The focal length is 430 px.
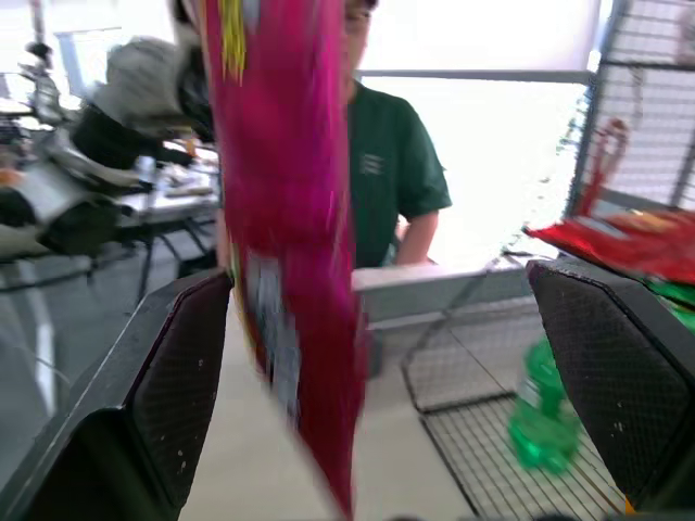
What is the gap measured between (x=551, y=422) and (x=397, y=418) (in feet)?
0.484

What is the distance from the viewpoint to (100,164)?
0.359 meters

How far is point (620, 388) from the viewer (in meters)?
0.070

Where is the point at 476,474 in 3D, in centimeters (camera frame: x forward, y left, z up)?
(38.1, -12.0, -19.3)

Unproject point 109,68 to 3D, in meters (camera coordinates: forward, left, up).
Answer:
(0.328, 0.180, 0.147)

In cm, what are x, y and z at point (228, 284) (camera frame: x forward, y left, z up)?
(9.2, 2.4, -0.6)

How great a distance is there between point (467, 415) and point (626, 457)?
41.5cm

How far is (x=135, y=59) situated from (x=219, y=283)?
28.4 cm

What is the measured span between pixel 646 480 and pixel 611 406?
12 millimetres

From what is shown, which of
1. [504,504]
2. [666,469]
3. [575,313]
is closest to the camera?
[666,469]

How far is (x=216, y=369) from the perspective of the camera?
8.8 cm

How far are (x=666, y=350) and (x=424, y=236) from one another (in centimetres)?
90.0

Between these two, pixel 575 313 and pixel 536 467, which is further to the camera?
pixel 536 467

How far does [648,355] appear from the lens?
0.064m

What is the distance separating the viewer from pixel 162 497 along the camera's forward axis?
0.211ft

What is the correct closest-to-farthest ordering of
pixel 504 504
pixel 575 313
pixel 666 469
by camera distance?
pixel 666 469, pixel 575 313, pixel 504 504

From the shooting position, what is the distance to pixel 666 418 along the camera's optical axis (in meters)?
0.061

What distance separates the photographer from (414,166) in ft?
3.069

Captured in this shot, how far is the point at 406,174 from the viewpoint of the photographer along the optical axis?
3.087 feet

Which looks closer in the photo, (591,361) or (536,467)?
(591,361)

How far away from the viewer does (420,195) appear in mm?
953

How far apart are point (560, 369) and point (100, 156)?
1.213ft
